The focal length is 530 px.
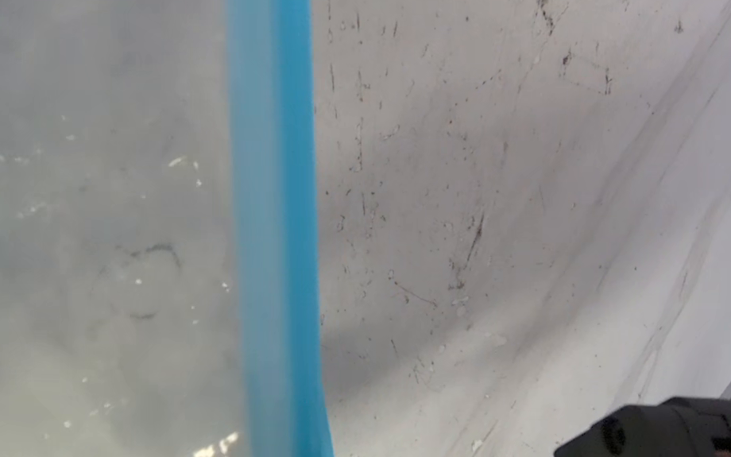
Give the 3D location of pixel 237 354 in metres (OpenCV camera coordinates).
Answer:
(-0.040, 0.037, 0.161)

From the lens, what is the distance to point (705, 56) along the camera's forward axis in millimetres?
393

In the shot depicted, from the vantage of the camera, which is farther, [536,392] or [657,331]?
[657,331]

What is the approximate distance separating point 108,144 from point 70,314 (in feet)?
0.134

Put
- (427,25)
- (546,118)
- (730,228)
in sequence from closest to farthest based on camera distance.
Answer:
(427,25), (546,118), (730,228)

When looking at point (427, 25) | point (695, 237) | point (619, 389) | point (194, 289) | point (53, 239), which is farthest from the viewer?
point (695, 237)

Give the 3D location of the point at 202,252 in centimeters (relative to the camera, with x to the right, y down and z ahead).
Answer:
(-4.8, 0.7, 15.1)

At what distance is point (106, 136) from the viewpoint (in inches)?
5.15

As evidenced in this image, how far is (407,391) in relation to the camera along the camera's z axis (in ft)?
0.708

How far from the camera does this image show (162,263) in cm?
14.3

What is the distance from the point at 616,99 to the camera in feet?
1.023

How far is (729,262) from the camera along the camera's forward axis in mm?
480

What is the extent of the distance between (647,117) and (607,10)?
0.255 feet

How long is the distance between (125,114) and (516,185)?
17.6 centimetres

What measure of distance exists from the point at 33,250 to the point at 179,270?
0.037m

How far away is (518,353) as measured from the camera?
270 mm

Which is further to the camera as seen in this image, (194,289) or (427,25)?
(427,25)

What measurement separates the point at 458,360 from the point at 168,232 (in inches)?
5.62

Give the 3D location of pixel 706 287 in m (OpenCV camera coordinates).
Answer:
(0.267, 0.045, 0.444)

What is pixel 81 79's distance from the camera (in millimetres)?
126

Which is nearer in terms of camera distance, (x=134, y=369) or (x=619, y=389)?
(x=134, y=369)

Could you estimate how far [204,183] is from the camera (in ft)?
0.491

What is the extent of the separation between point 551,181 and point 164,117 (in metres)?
0.197
